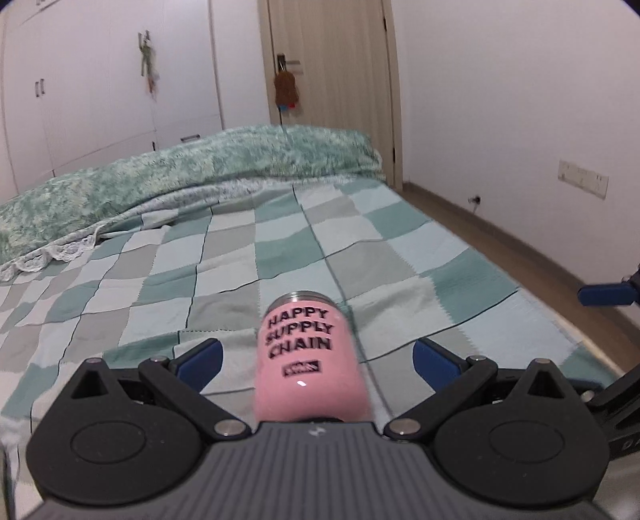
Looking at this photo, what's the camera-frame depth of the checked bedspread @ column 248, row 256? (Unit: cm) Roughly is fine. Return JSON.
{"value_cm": 45}
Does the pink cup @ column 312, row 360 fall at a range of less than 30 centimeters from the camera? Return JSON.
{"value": true}
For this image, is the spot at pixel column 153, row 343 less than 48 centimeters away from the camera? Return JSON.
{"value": true}
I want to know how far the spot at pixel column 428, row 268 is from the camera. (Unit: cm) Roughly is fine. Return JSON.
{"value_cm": 35}
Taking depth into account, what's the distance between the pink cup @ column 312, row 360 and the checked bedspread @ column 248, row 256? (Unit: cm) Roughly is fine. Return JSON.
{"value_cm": 30}
